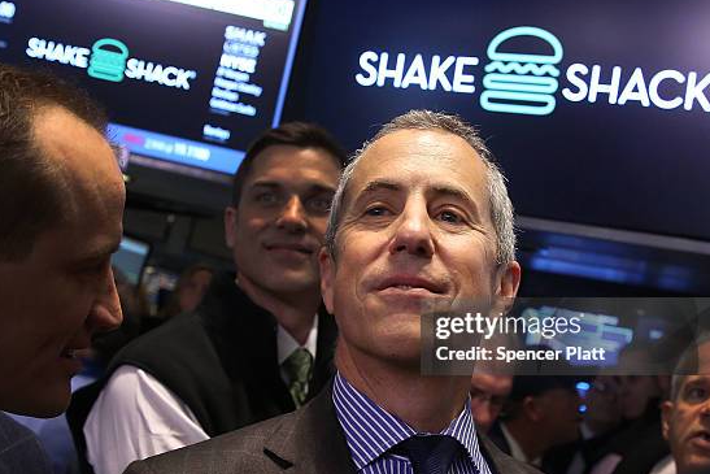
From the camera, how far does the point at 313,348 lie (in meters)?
2.69

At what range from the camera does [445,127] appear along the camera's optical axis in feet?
6.59

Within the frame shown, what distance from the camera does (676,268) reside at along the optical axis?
3.02 meters

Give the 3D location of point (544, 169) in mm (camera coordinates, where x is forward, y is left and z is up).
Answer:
(3003, -529, 188)

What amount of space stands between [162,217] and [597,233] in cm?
148

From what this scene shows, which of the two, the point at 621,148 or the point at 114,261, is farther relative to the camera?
the point at 114,261

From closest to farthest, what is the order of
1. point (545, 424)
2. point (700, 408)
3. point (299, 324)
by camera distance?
point (700, 408)
point (545, 424)
point (299, 324)

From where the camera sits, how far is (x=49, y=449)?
2565mm

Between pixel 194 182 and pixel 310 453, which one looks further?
pixel 194 182

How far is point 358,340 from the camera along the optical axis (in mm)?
1758

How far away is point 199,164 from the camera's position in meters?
3.11

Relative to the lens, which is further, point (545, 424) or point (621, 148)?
point (621, 148)

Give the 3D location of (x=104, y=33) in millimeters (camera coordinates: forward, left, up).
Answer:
(3086, 720, 585)

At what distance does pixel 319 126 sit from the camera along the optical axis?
9.85ft

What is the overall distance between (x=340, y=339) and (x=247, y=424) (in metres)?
0.54

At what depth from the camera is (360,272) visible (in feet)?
5.93

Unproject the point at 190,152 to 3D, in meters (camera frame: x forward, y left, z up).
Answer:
(3.10, 0.48, 0.24)

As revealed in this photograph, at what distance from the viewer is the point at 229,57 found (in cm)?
311

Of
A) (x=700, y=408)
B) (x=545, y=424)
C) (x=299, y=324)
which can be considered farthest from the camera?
(x=299, y=324)

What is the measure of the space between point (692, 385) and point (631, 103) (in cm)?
180

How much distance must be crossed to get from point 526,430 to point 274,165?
1226 mm

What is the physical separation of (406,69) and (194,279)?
1.01 m

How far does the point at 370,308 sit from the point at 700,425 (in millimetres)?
657
